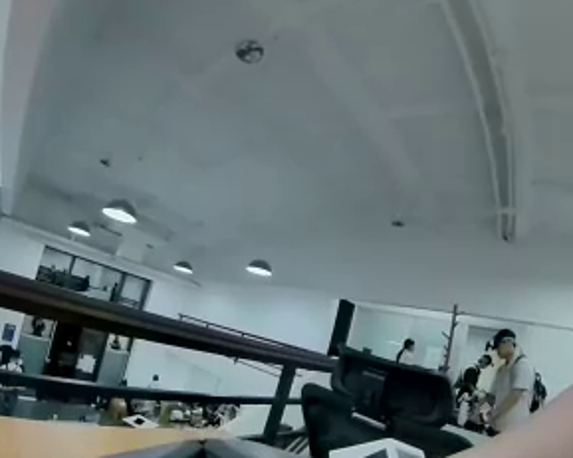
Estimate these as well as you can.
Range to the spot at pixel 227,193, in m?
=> About 5.676 metres
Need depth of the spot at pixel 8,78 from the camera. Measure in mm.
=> About 1304 millimetres
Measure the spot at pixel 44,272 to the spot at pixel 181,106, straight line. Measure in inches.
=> About 178.0 inches
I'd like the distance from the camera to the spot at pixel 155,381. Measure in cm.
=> About 638.0 centimetres
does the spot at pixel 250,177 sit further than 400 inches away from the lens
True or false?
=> False
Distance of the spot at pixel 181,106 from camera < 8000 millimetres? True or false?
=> True
